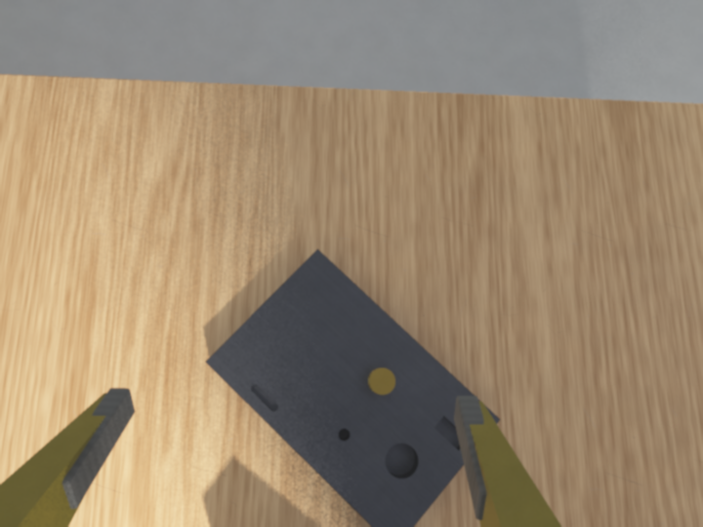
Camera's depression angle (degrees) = 77
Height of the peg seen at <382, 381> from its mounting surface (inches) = 0.3
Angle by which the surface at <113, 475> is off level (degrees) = 0
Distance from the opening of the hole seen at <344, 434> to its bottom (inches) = 0.5
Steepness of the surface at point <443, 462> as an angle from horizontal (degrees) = 0
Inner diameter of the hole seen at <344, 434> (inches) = 0.3
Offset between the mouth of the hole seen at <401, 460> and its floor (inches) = 0.5
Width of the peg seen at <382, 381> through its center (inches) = 0.7
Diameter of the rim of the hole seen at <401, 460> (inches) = 0.8
